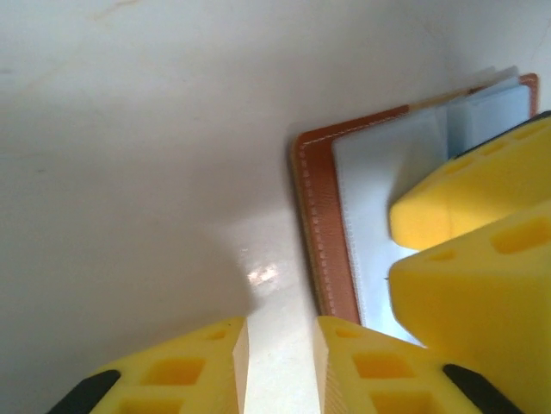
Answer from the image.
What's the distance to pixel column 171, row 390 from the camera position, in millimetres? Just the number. 58
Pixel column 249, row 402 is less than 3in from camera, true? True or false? False
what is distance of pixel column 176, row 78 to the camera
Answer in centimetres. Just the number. 8.1
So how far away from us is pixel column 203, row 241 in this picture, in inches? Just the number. 3.6
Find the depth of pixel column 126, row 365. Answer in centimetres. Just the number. 6.6
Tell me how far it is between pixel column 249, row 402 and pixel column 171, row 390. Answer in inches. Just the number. 2.4
